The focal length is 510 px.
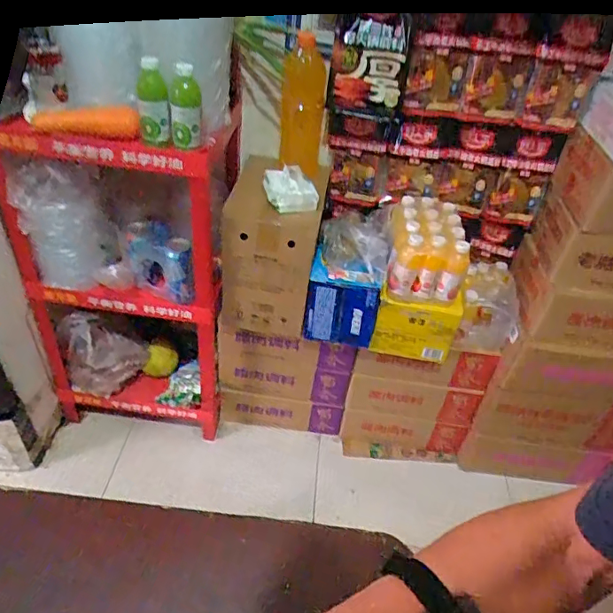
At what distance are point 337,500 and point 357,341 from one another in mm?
507

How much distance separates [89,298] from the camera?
1201 mm

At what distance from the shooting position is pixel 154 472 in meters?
1.414

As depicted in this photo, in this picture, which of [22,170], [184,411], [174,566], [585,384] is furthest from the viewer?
[184,411]

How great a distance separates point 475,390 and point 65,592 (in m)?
1.062

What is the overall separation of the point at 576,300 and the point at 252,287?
751 millimetres

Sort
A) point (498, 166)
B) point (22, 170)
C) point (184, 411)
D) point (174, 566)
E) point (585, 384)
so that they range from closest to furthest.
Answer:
1. point (174, 566)
2. point (22, 170)
3. point (498, 166)
4. point (585, 384)
5. point (184, 411)

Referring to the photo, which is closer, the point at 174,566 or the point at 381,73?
the point at 174,566

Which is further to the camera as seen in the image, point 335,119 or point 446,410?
point 446,410

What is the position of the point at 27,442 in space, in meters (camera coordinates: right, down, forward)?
(-0.716, 0.349, 1.313)

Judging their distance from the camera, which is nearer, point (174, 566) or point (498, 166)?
point (174, 566)

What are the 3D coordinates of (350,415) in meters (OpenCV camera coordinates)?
(0.131, 0.327, 1.533)

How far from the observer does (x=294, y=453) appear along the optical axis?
1.505 meters

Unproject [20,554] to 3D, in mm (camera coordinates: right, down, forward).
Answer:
(-326, 284, 585)

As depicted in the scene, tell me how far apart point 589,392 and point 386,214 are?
2.254ft

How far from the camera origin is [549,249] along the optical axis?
47.64 inches

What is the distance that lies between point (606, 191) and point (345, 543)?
0.926m

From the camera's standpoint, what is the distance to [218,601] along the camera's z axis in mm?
576

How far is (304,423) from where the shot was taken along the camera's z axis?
1555 millimetres

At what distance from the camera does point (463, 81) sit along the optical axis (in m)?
1.033

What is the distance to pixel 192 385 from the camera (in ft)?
4.713

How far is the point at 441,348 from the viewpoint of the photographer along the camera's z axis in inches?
49.58

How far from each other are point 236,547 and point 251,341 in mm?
772
